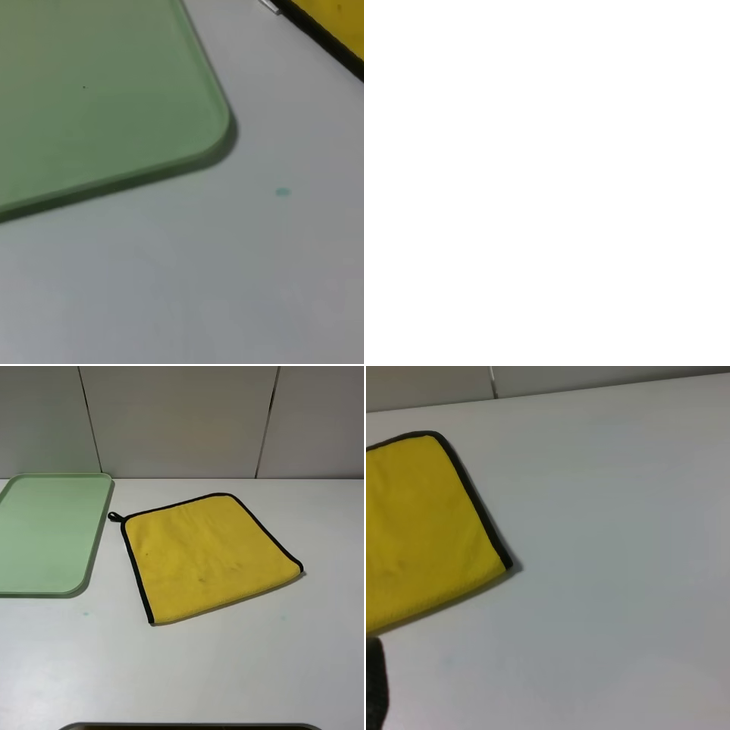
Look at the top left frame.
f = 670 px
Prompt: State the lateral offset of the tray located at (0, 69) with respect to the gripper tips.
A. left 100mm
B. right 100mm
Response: A. left 100mm

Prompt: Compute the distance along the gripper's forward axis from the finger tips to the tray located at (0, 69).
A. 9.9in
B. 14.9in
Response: B. 14.9in

